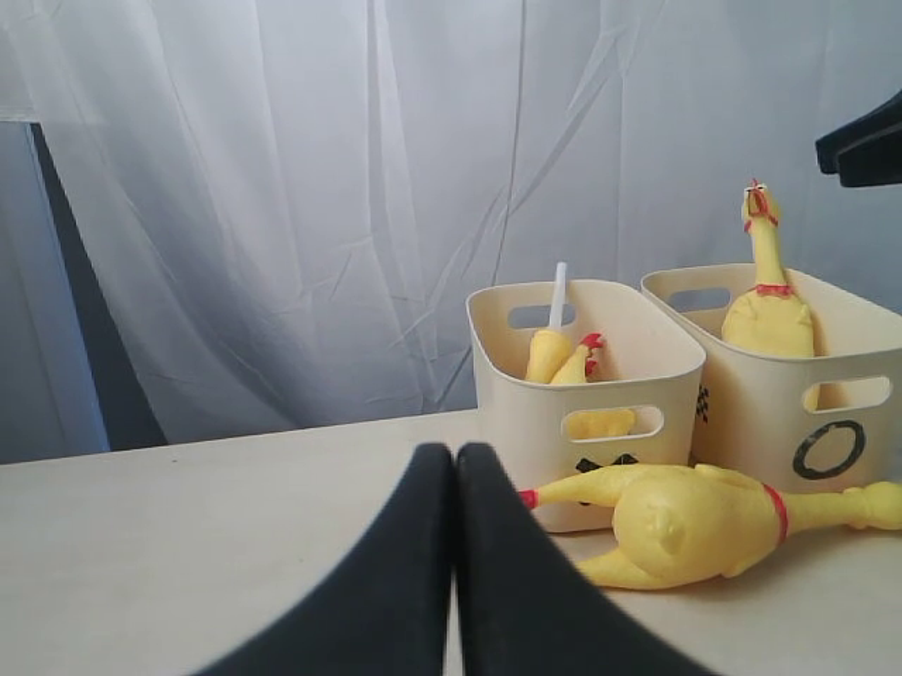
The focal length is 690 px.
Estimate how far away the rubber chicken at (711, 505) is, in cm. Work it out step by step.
Physical size ≈ 7.9 cm
Endpoints: (711, 465), (711, 578)
Size in pixels = 578 - 465 = 113 px
Depth = focal length × physical size / size in pixels = 690 × 7.9 / 113 = 48.2 cm
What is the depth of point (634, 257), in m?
0.91
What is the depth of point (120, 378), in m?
1.02
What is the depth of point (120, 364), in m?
1.01
